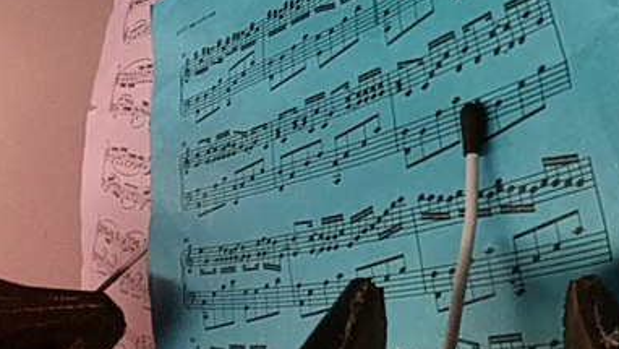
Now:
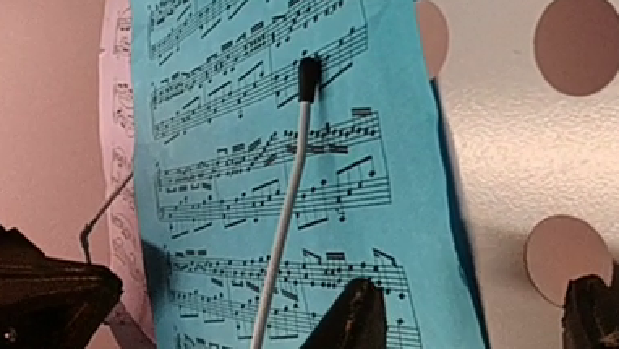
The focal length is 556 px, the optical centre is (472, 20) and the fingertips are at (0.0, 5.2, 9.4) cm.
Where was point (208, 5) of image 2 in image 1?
[283, 52]
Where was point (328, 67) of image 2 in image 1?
[500, 114]
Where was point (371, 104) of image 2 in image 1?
[579, 150]
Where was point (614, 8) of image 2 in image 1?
out of view
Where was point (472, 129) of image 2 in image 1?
out of view
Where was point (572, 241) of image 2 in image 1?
out of view
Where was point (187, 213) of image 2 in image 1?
[234, 300]
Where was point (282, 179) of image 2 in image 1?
[412, 253]
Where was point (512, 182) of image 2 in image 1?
out of view
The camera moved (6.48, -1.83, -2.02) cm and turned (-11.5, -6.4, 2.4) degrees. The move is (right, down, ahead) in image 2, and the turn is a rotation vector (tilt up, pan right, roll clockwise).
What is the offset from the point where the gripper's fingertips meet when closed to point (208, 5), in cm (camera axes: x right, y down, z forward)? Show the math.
Match in image 1: (283, 52)
Lens distortion: too large to triangulate
Depth ≈ 20.0 cm
Right of the camera ≈ -10.3 cm
Down from the camera ≈ -0.6 cm
Offset = (right, down, depth) − fingertips = (-10.3, -0.6, 20.0) − (0.0, 5.2, 9.4) = (-10.3, -5.8, 10.6) cm
If I closed now, would that point be between the fingertips? no
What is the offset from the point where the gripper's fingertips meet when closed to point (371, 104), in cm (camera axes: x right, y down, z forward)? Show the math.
Match in image 1: (579, 150)
Lens distortion: small
Without the rotation = (579, 150) rotated by (11.5, 6.4, -2.4) degrees = (645, 32)
Shift in x = 645 − 371 = 274 px
Pixels from centre = 645 − 472 = 173 px
Depth = (focal length × move right − pixels from centre × move ahead) ÷ shift = (556 × 6.48 − 173 × (-2.02)) ÷ 274 = (3602.88 − (-349.46)) ÷ 274 = 3952.34 ÷ 274 = 14.4 cm
Right of the camera = (x − centre x) × depth ÷ focal length = (371 − 472) × 14.4 ÷ 556 = -2.6 cm
Down from the camera = (y − centre y) × depth ÷ focal length = (104 − 20) × 14.4 ÷ 556 = 2.2 cm
Offset = (right, down, depth) − fingertips = (-2.6, 2.2, 14.4) − (0.0, 5.2, 9.4) = (-2.6, -3.0, 5.0) cm
If I closed now, would that point be between the fingertips? no
